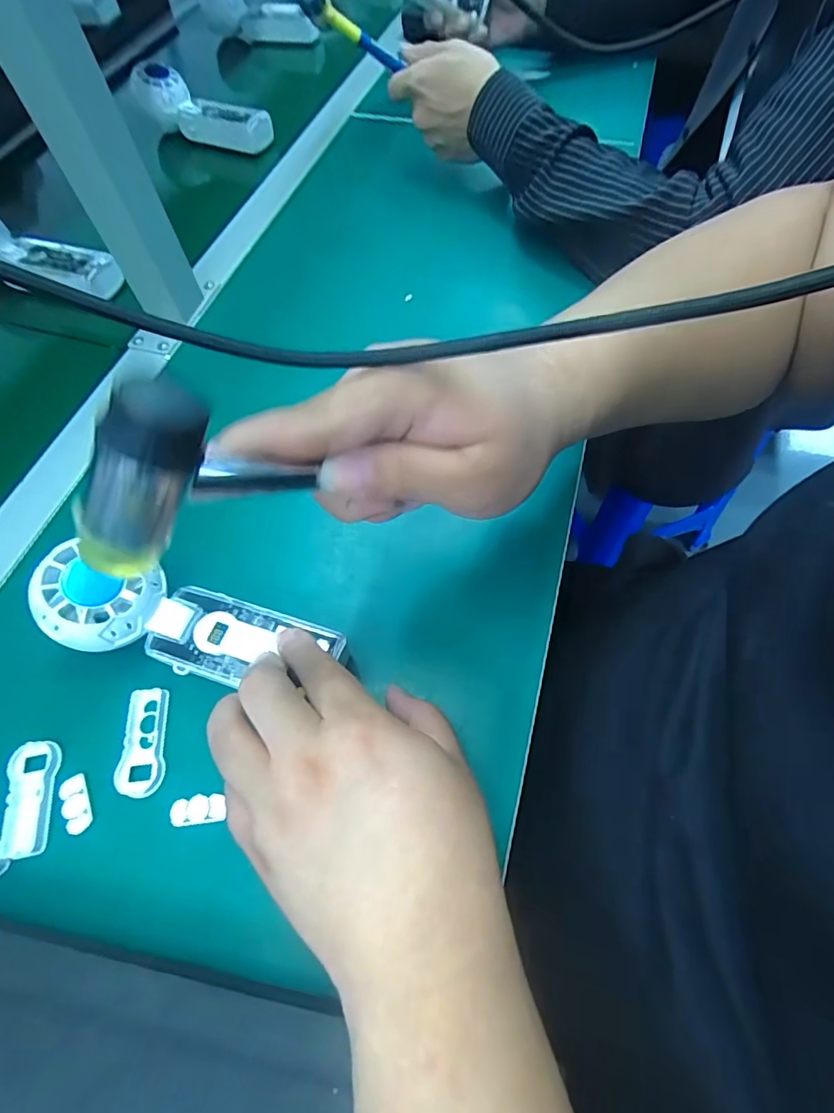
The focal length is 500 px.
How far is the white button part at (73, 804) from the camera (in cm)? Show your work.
Edges: (69, 777), (80, 834)
Physical size: about 3.1 cm
Apparent size = sqrt((80 - 69)^2 + (834 - 777)^2) = 58 px
Distance from the camera = focal length * physical size / apparent size = 500 * 3.1 / 58 = 26.7 cm
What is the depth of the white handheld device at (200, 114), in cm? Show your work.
Edges: (130, 79), (271, 145)
Physical size: about 18.3 cm
Apparent size = sqrt((271 - 130)^2 + (145 - 79)^2) = 156 px
Distance from the camera = focal length * physical size / apparent size = 500 * 18.3 / 156 = 58.7 cm
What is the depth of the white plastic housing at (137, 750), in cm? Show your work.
Edges: (157, 688), (134, 799)
Physical size: about 6.4 cm
Apparent size = sqrt((157 - 134)^2 + (799 - 688)^2) = 113 px
Distance from the camera = focal length * physical size / apparent size = 500 * 6.4 / 113 = 28.3 cm
